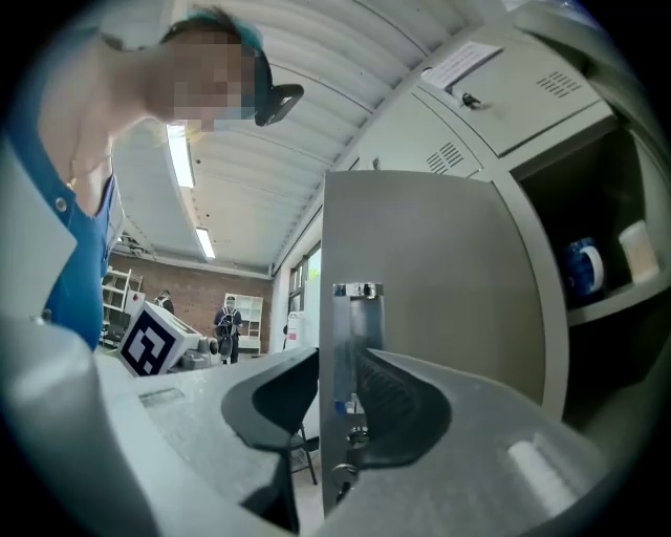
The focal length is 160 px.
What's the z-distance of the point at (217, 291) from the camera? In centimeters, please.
384.2 centimeters
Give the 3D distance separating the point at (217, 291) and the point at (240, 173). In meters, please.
3.546 meters
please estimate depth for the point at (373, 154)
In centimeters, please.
46.0 centimeters
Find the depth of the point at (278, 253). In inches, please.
154.6 inches
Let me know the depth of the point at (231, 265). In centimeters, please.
413.6 centimeters
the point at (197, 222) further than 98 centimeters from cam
yes
